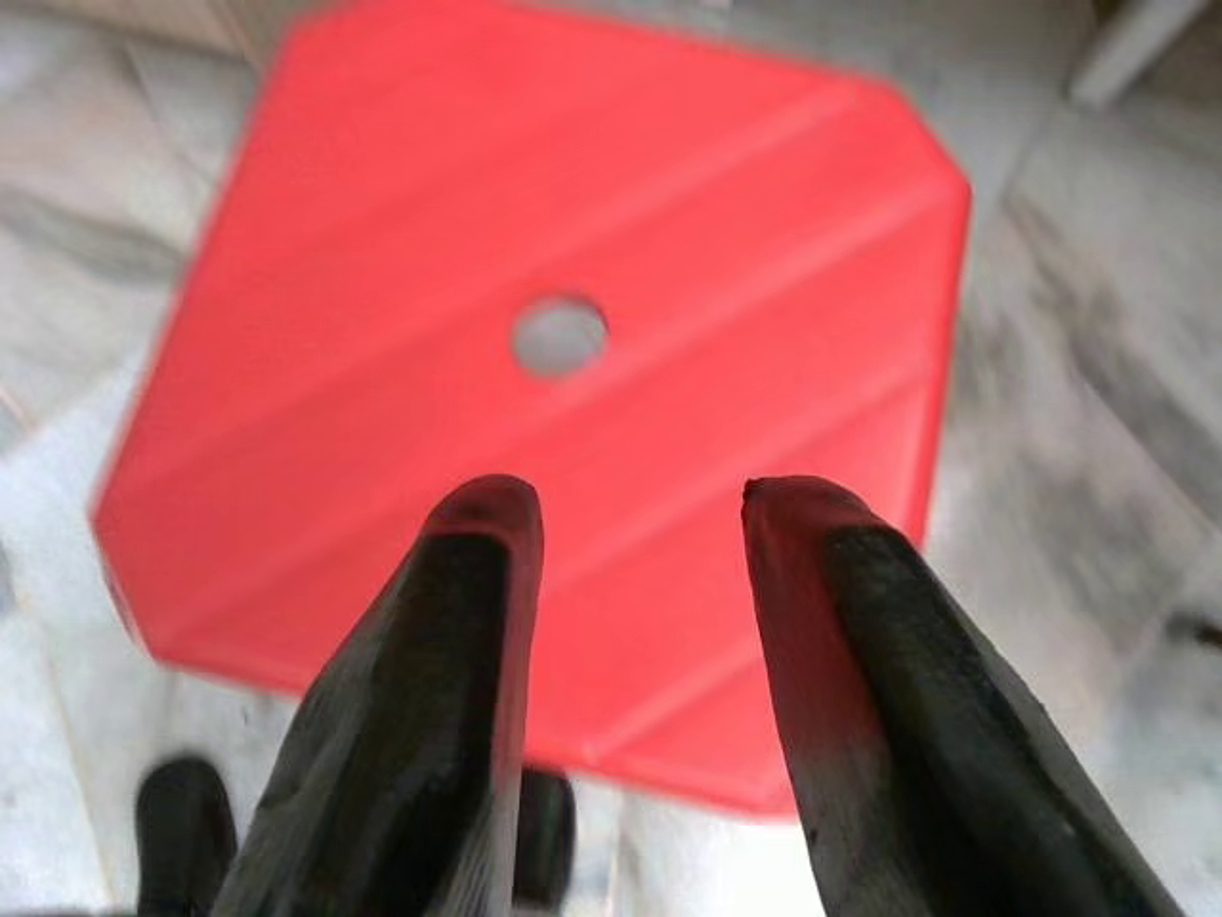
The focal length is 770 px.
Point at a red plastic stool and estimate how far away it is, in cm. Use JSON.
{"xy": [554, 327], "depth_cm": 26.3}
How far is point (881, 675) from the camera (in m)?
0.059
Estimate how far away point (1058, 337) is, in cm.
73.6
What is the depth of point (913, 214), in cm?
27.6
